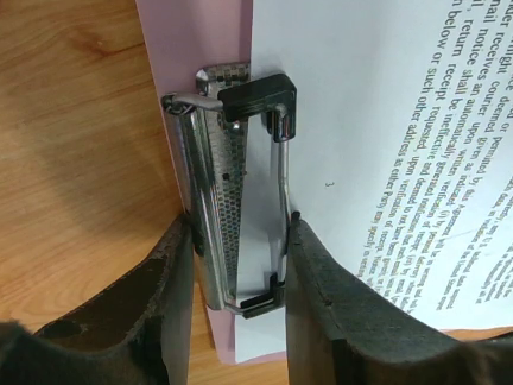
Q: How far do the arm's fingertips sit from the folder clip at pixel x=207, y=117?
A: 4.7 cm.
